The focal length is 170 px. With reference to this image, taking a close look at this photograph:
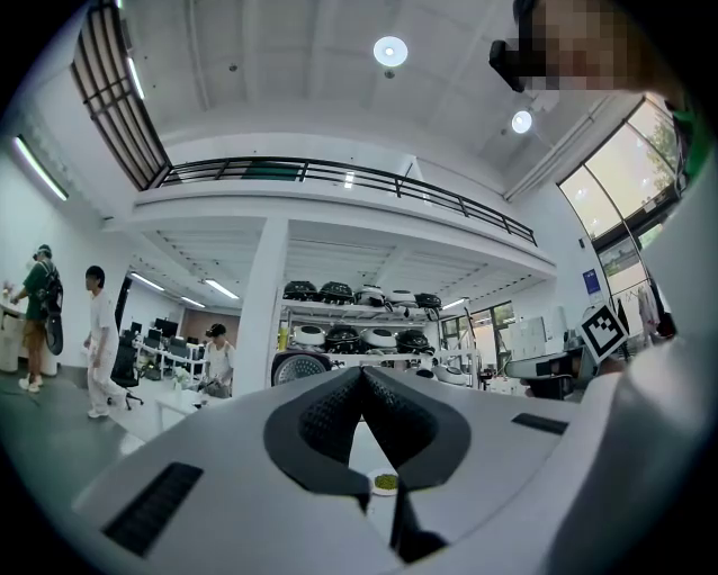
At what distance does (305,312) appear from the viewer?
76.86 inches

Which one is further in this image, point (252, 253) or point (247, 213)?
point (252, 253)

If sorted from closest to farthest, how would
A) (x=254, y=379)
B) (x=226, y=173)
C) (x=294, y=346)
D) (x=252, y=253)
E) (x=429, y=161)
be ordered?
(x=254, y=379)
(x=294, y=346)
(x=226, y=173)
(x=252, y=253)
(x=429, y=161)

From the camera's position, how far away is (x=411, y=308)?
1.57m

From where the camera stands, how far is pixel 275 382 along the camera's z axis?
639mm

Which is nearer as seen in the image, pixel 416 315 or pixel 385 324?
pixel 416 315

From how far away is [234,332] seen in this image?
18.508ft

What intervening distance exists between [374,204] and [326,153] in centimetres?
379.0

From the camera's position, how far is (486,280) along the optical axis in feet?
11.89

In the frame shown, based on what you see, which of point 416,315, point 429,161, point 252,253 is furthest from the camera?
point 429,161

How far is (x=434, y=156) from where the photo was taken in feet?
10.07

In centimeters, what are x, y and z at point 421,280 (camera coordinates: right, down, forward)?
(137.5, -14.9, 362.5)

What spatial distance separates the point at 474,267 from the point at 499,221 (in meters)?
1.19

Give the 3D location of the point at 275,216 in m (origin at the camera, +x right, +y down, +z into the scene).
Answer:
(-0.828, -0.702, 1.514)

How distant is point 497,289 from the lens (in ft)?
14.06

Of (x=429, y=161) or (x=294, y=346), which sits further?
(x=429, y=161)

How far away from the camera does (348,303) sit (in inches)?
58.92

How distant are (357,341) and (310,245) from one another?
163.0 cm

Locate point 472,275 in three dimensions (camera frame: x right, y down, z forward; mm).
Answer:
(2442, -266, 3291)

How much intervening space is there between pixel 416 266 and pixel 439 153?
9.232ft

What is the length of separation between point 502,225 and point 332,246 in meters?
3.56

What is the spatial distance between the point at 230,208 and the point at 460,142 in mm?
5098

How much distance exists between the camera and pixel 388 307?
61.07 inches
